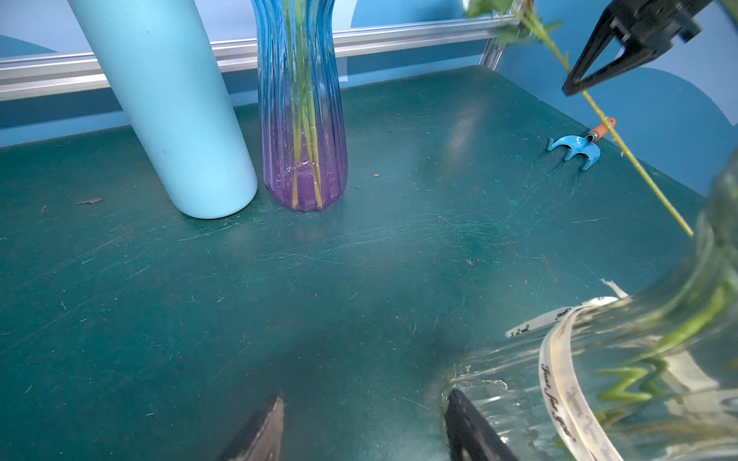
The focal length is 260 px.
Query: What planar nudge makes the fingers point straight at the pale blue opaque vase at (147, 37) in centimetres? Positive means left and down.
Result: (15, -13)
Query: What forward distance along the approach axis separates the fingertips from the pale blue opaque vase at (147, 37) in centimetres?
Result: 15
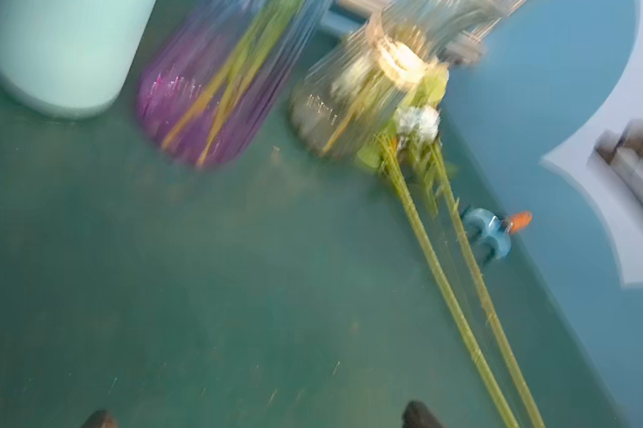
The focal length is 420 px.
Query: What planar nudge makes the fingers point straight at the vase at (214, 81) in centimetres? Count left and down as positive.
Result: (3, -1)
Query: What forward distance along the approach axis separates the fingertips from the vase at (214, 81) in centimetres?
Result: 22
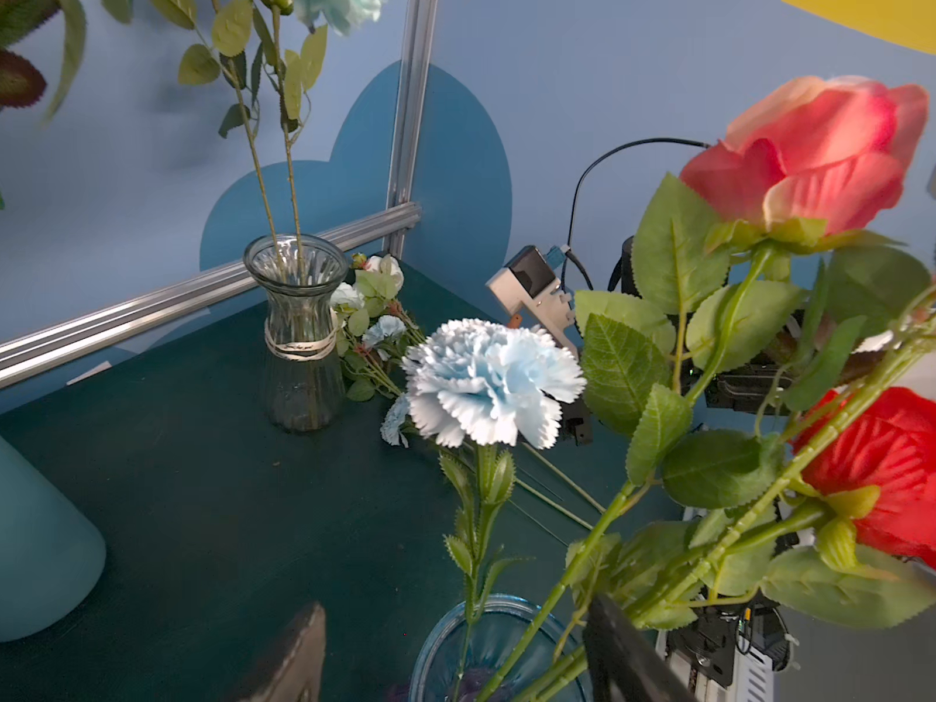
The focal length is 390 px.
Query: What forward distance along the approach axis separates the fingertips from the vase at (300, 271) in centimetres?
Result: 34
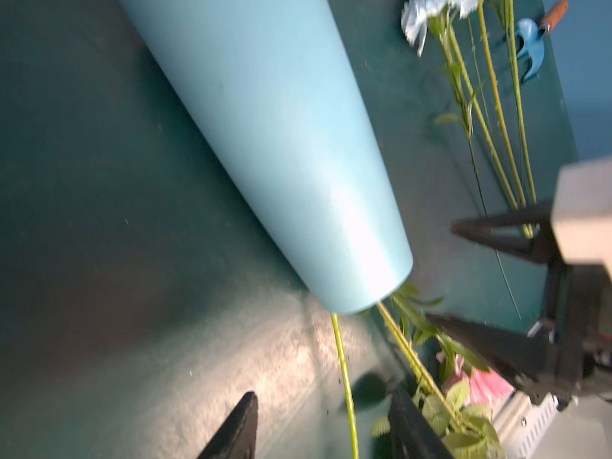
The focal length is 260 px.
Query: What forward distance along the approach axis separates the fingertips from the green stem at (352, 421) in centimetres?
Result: 6
